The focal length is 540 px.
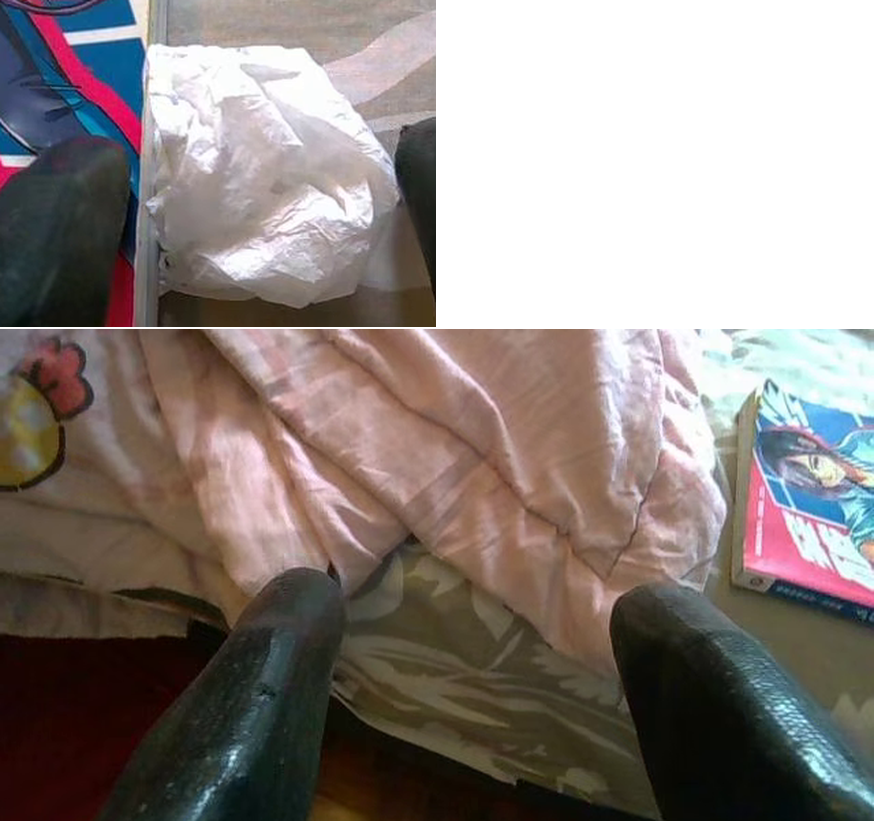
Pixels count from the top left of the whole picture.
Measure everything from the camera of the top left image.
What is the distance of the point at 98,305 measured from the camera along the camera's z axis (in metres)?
0.08

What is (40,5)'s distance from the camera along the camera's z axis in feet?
0.40

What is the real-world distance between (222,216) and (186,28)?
50 millimetres

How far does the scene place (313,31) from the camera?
0.381 feet

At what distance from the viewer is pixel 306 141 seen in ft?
0.30

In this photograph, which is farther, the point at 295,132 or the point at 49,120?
the point at 49,120

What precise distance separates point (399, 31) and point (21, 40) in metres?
0.08

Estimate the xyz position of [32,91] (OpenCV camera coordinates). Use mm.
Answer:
(-39, -15, 117)

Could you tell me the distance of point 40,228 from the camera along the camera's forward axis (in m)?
0.06

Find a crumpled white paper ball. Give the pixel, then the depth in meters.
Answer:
(264,171), 0.090 meters

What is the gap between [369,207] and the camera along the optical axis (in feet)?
0.29

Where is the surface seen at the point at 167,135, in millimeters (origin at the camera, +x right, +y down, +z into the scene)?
(-8, -5, 90)

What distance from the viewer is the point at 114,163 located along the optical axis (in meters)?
0.09

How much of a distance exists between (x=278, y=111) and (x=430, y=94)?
3.8 centimetres

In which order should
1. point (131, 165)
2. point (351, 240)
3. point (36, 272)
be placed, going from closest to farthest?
point (36, 272) → point (351, 240) → point (131, 165)

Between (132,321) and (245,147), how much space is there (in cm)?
3.9

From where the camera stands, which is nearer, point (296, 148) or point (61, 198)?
point (61, 198)

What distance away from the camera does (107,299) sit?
0.284ft
